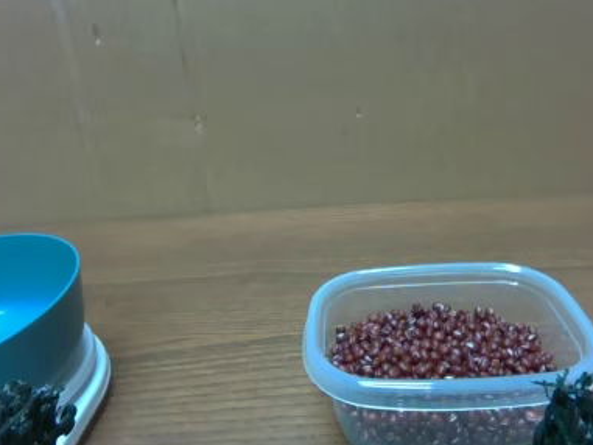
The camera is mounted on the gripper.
Prompt: Please find the distance between the white scale @ column 86, row 371 and the gripper's fingertips. Roughly is fine. Tell me briefly.
Response: About 29 centimeters straight-line.

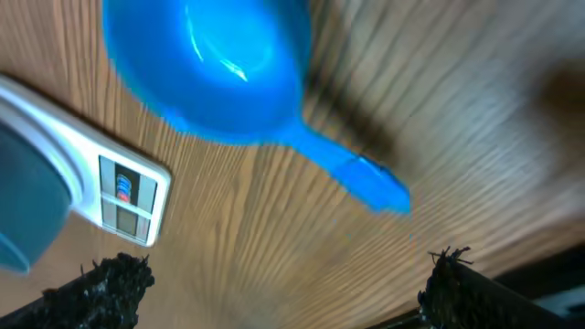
Prompt: Please find the distance between the blue scoop @ column 210, row 56 and the gripper's fingertips. Roughly is fine. Tell me briefly.
Response: About 12 centimeters straight-line.

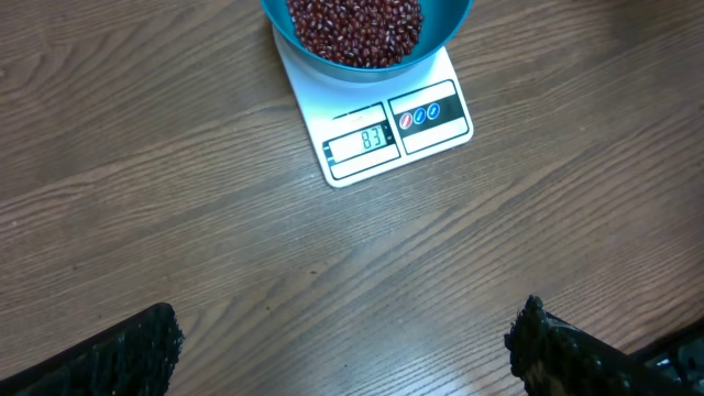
Prompt: Please find the distance between the white scale @ column 387, row 122 and the gripper's fingertips. Roughly is fine. Tell me briefly.
Response: About 27 centimeters straight-line.

